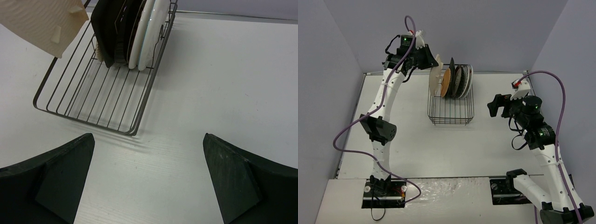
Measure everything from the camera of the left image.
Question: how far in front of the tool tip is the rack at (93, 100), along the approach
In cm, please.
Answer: Something like 27.7 centimeters.

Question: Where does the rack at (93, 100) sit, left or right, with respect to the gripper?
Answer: left

